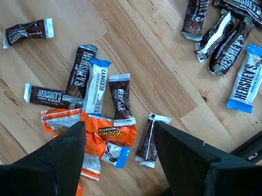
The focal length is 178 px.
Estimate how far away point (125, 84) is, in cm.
25.5
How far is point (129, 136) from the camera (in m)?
0.261
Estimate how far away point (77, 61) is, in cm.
25.8
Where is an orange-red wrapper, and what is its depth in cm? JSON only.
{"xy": [110, 132], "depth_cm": 25.5}
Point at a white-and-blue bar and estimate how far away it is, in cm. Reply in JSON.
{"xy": [95, 87], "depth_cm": 25.1}
